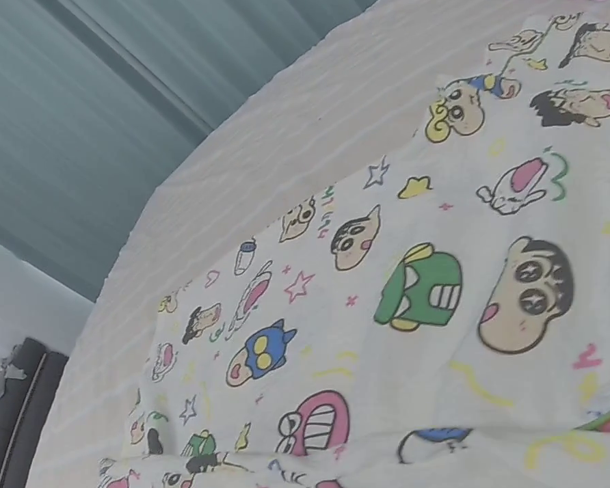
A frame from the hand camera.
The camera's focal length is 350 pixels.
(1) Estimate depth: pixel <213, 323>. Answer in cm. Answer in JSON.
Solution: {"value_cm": 31.8}
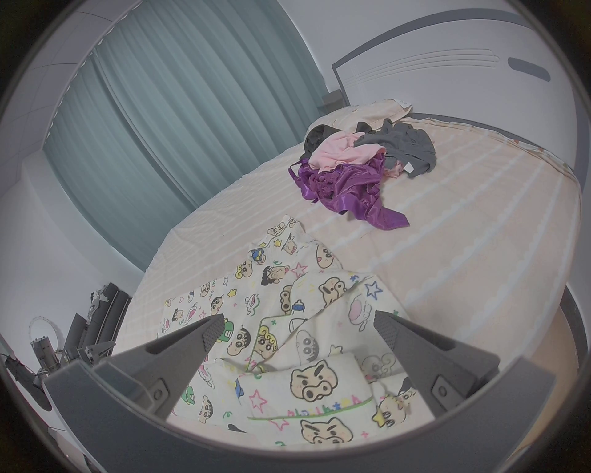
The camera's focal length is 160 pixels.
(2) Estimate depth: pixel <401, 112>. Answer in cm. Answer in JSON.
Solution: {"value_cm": 57.3}
